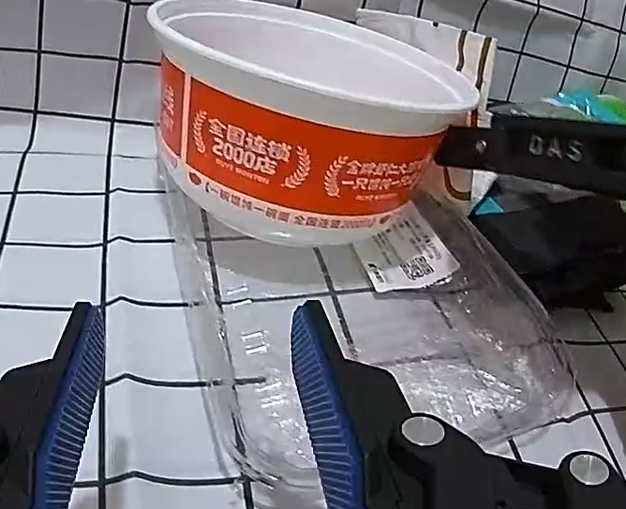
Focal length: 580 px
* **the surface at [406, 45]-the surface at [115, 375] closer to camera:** the surface at [115, 375]
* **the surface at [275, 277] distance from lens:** 244 mm
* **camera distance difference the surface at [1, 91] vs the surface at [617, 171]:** 124 mm
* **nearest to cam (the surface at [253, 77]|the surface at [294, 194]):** the surface at [253, 77]
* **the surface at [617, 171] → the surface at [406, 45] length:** 154 mm
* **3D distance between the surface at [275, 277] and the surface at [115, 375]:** 81 mm
